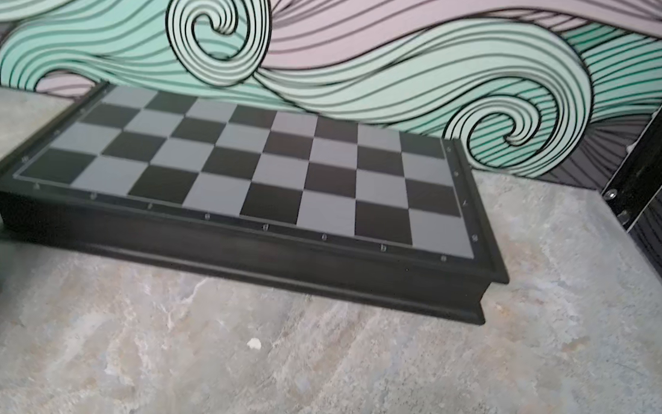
Check which of point column 266, row 370 and point column 266, row 275 is farther from the camera. Point column 266, row 275 is further away.
How far is point column 388, row 79 from me, looking through this camera? Answer in mm. 476 mm or so.
Which one is more distant from the lens: point column 139, row 228 or point column 263, row 111? Farther: point column 263, row 111
Where along the depth axis is point column 481, row 12, counting from the camera? Answer in mm. Roughly 439 mm.
depth of point column 378, row 49
Answer in mm. 459 mm from the camera.
